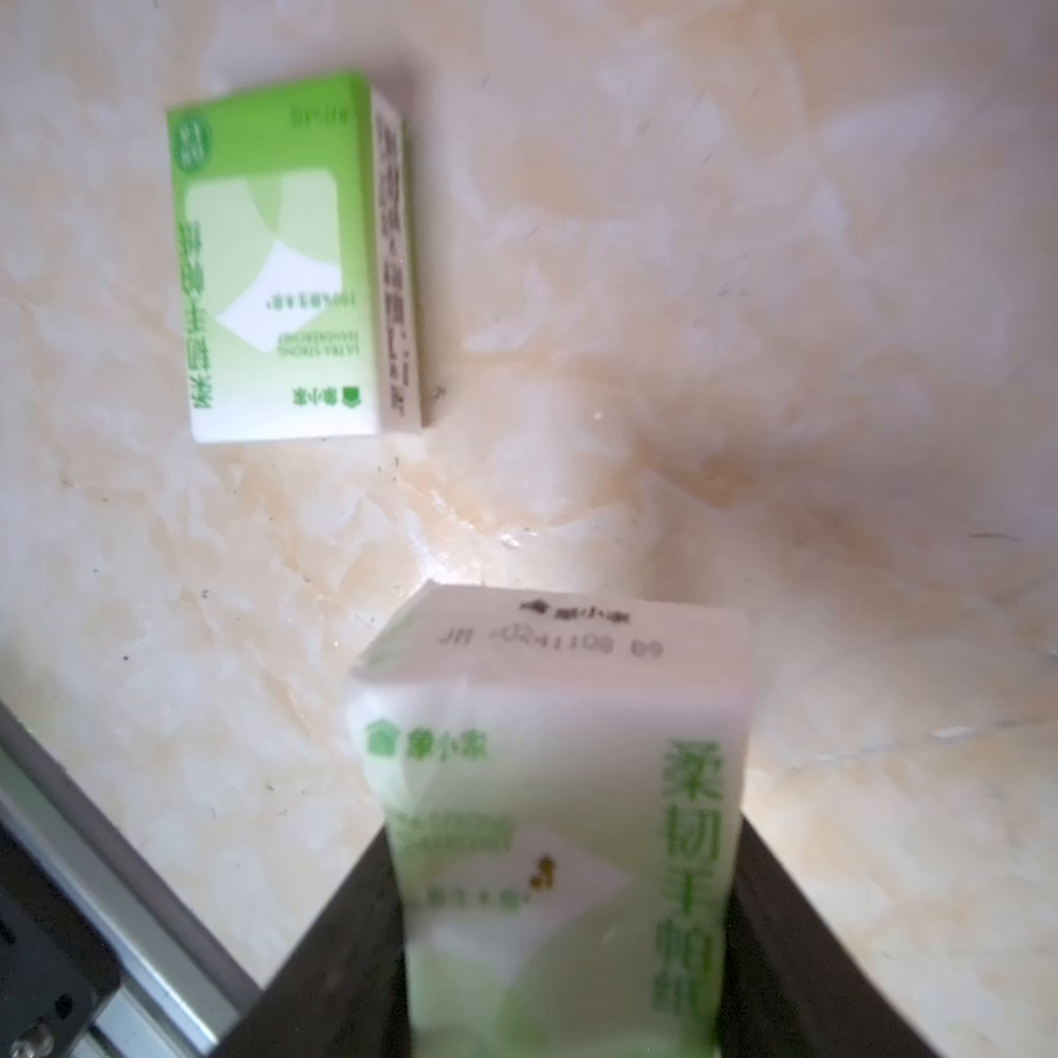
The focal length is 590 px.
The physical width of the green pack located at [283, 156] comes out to 2.1 inches.
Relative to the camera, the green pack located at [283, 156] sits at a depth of 5.0 inches.
